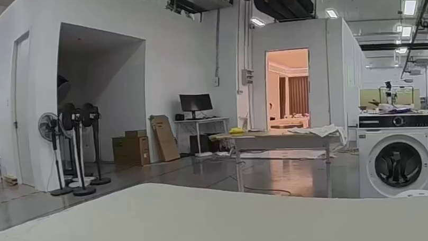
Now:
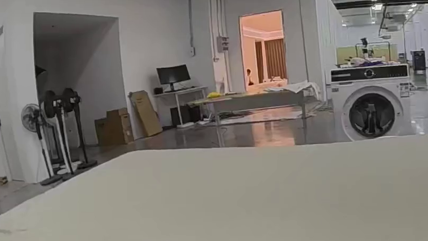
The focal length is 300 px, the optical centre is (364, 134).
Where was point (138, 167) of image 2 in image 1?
[151, 204]
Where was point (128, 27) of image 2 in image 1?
[154, 50]
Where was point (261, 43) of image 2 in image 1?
[285, 79]
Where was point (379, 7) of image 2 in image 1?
[403, 50]
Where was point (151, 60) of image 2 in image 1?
[175, 86]
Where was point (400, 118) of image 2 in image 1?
[427, 169]
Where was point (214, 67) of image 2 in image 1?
[237, 99]
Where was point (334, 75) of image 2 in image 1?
[362, 121]
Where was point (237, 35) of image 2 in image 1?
[263, 69]
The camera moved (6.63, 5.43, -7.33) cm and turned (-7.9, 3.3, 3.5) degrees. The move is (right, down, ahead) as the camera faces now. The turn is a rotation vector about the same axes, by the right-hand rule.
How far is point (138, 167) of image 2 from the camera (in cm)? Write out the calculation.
Match in image 1: (151, 204)
Lens distortion: too large to triangulate
Depth ≈ 99.7 cm
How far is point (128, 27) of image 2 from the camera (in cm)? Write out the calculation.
Match in image 1: (154, 50)
Lens distortion: too large to triangulate
Depth ≈ 438.7 cm
